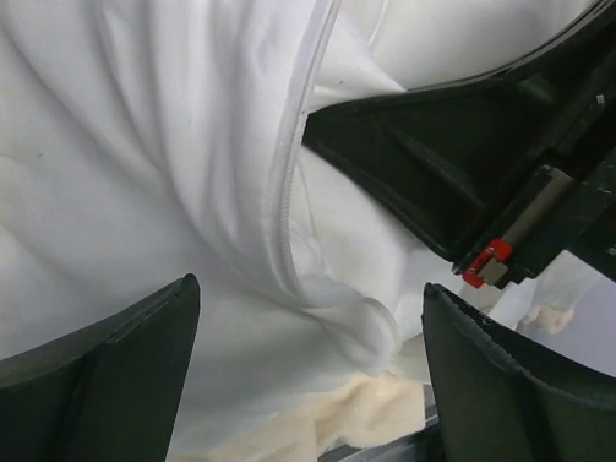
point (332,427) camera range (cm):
24.9
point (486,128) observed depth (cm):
16.4
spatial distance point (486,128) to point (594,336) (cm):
69.7
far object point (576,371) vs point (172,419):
point (172,419)
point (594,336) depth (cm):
71.4
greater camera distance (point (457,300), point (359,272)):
point (359,272)
